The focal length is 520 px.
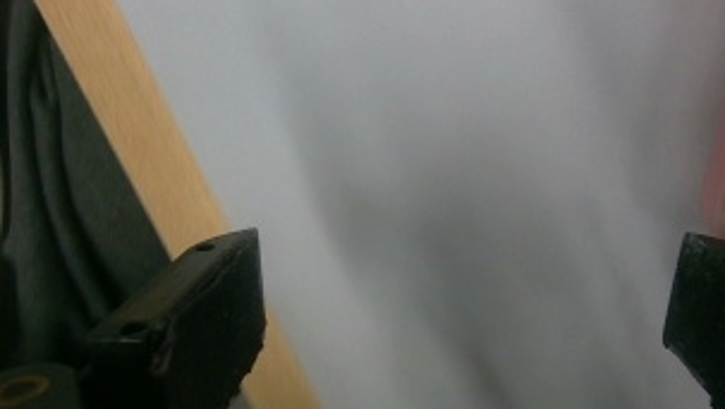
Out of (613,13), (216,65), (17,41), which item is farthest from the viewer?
(17,41)

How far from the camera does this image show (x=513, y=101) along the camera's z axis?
0.122 meters

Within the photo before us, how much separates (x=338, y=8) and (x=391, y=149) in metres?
0.036

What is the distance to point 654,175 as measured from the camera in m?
0.116

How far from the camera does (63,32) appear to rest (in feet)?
0.484

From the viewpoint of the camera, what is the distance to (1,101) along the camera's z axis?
0.173m

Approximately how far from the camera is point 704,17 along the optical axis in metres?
0.109

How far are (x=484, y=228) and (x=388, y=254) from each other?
0.026 m

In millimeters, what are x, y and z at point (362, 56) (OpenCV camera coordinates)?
(0, -36, 129)

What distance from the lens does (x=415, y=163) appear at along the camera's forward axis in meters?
0.130

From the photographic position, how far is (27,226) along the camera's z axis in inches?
6.87

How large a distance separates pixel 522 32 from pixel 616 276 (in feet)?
0.206

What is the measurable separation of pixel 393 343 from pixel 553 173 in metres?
0.061

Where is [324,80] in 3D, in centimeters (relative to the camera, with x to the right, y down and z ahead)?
(-0.9, -3.1, 13.3)

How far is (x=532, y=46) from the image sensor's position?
0.391ft

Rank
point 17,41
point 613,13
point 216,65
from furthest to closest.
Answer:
point 17,41, point 216,65, point 613,13

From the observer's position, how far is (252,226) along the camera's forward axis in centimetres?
14.4

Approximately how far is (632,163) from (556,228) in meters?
0.023

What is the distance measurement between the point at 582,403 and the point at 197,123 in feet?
0.411

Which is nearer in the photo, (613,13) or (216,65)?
(613,13)

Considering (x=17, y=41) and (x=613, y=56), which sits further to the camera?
(x=17, y=41)

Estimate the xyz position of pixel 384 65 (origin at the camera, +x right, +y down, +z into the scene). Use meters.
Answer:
(0.006, -0.033, 0.128)

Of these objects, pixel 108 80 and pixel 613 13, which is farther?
pixel 108 80
